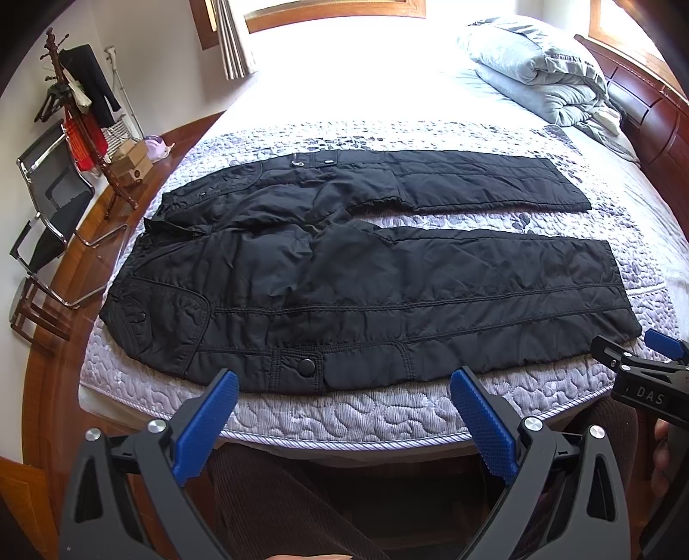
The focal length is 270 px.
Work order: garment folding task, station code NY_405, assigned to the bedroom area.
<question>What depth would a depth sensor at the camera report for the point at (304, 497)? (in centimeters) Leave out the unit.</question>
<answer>21.7</answer>
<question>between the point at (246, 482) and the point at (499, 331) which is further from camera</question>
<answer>point at (499, 331)</answer>
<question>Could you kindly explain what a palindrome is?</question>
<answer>A palindrome is a word or phrase that reads the same forwards and backwards, such as "level".</answer>
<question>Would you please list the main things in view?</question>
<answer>In view are a bed with a quilted cover, black pants, folded bedding, a chair, a coat rack, a curtain, a cardboard box and black gripper arms with blue pads.</answer>
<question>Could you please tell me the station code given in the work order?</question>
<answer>NY_405</answer>
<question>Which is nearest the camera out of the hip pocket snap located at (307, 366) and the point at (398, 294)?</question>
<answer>hip pocket snap located at (307, 366)</answer>
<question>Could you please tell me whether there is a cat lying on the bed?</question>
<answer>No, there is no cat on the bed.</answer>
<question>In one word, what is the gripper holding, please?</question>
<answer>Nothing</answer>
